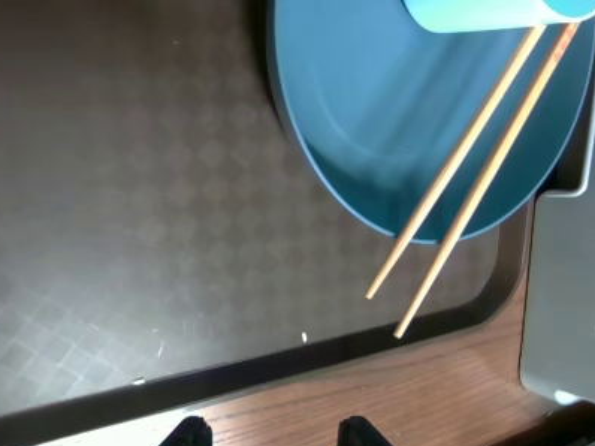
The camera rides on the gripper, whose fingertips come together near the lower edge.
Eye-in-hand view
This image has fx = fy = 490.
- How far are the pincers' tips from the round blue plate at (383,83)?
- Approx. 9.3 inches
